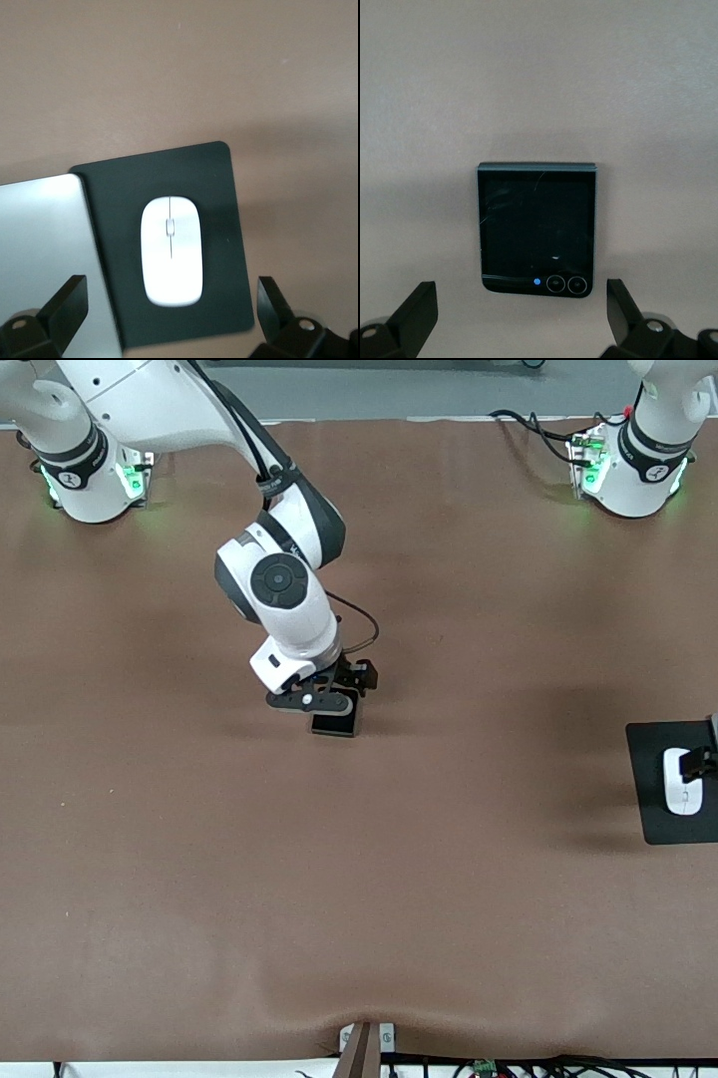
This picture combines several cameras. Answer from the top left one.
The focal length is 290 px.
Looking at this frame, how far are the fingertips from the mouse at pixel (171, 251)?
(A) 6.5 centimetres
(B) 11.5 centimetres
B
